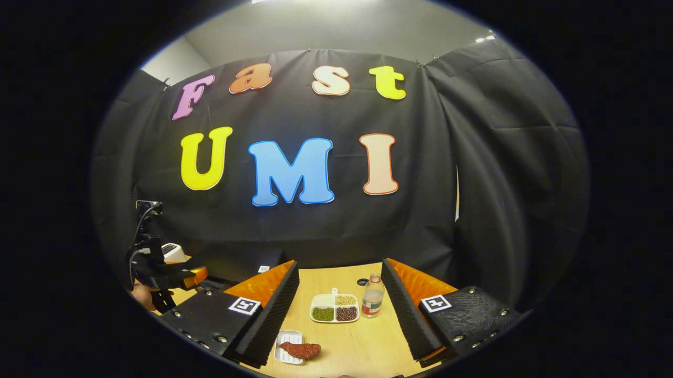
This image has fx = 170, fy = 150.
Compare the depth of point (393, 308) and point (285, 209). Which is farther?
Answer: That would be point (285, 209).
Compare the depth of point (220, 259) and point (223, 122). Which is farther?
Answer: That would be point (223, 122).
What's the distance to point (250, 89) from the camera position? A rough figure will do.
Answer: That's 58 centimetres.
Give me the depth of point (448, 110). A rough figure will do.
Answer: Depth: 66 centimetres.
point (309, 211) further than 150 centimetres from cam
Write 1 for yes and 0 for no.
Answer: 0
So how far is point (220, 259) from point (285, 209)? A rough figure will do.
Answer: They're about 35 centimetres apart.
